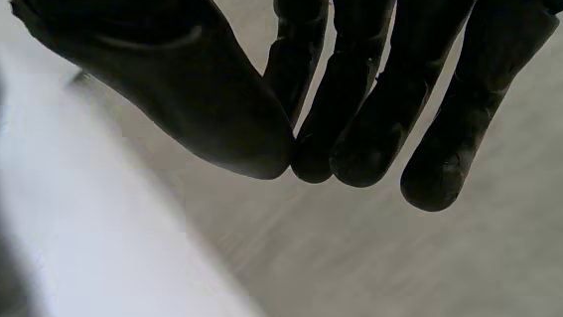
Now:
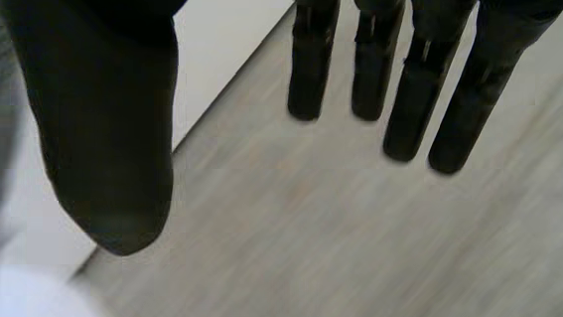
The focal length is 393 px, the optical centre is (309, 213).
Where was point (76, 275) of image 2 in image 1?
[69, 86]
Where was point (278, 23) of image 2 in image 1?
out of view
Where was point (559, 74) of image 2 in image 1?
out of view
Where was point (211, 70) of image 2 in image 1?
out of view
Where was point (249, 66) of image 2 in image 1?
out of view
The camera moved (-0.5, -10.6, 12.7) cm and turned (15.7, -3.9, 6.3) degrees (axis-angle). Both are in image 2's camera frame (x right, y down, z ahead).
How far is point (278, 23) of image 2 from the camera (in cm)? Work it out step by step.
In image 1: out of view, so can't triangulate
Estimated depth ≈ 83.6 cm
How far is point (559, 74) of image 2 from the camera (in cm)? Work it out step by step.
In image 1: out of view, so can't triangulate
Estimated depth ≈ 56.0 cm
